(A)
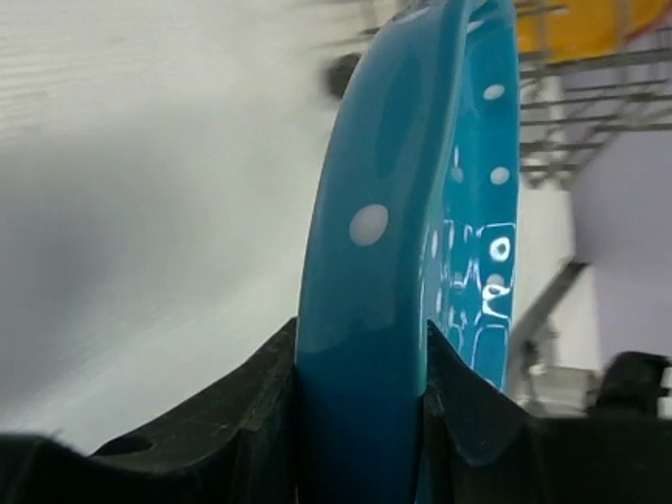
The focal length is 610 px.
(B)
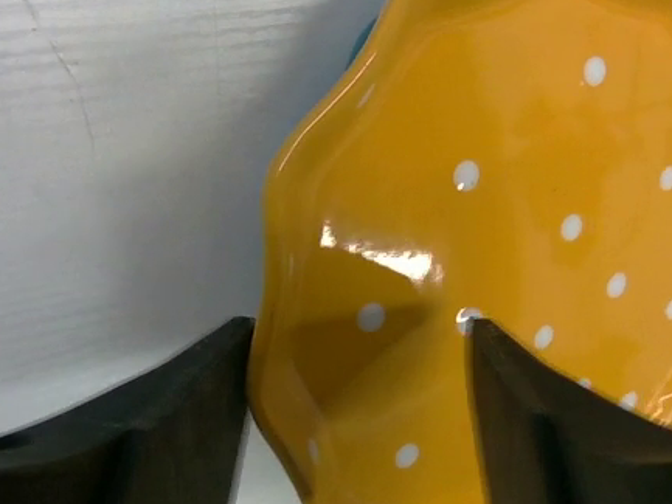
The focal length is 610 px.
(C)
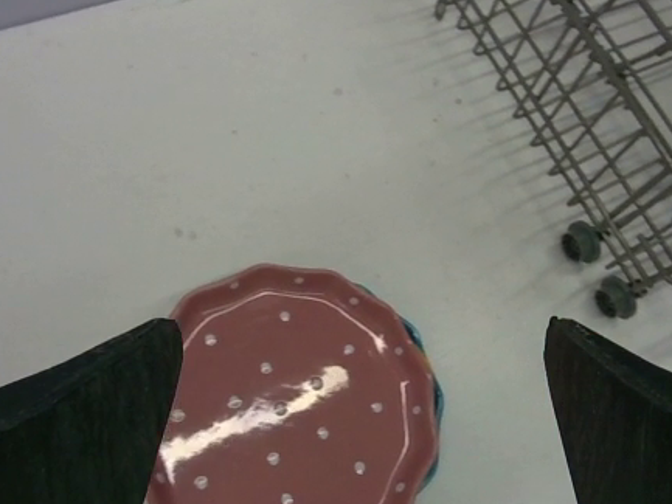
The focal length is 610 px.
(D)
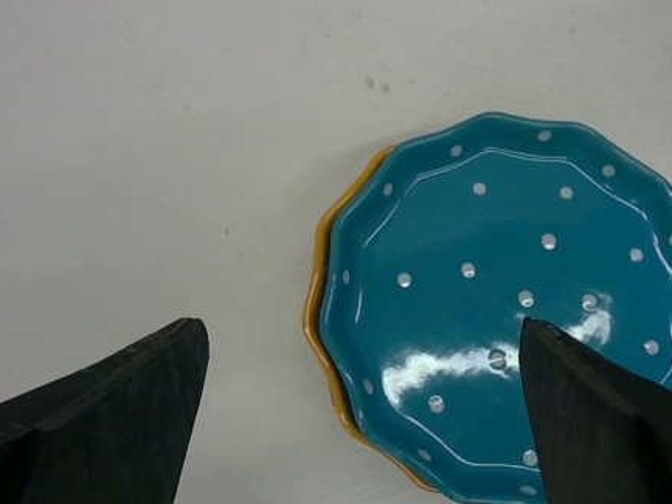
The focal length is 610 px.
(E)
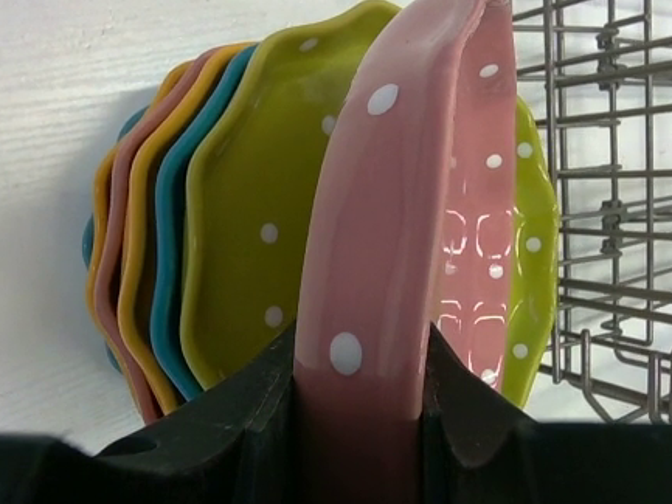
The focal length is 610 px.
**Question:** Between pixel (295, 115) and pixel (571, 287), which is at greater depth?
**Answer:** Pixel (571, 287).

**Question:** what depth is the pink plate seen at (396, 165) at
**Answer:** 97 millimetres.

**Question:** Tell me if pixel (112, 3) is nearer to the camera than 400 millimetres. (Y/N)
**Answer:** Y.

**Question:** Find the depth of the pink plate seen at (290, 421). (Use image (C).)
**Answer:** 382 millimetres.

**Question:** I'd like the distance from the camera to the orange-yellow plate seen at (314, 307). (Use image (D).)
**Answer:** 291 millimetres.

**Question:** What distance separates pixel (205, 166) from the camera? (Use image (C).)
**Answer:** 497 millimetres.

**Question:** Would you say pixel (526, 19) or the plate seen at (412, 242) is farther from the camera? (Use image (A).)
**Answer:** Pixel (526, 19).

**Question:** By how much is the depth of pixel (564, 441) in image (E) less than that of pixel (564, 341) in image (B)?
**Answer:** 149 millimetres.

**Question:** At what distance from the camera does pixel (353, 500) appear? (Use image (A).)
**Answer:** 106 millimetres.

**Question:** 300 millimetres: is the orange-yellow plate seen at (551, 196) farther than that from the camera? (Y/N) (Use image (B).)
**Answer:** N.

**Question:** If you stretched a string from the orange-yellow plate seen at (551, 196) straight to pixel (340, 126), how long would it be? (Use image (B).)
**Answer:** 68 millimetres.

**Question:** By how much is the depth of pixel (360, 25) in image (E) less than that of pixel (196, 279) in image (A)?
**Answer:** 122 millimetres.

